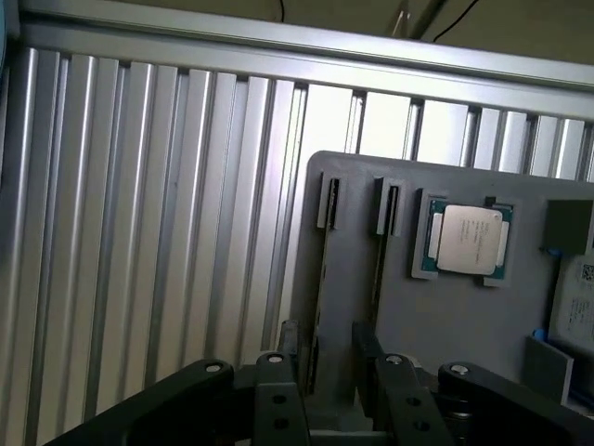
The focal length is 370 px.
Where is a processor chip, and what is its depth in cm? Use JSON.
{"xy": [471, 242], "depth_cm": 22.9}
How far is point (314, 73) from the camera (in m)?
0.244
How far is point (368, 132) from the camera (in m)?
0.246
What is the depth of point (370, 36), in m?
0.242
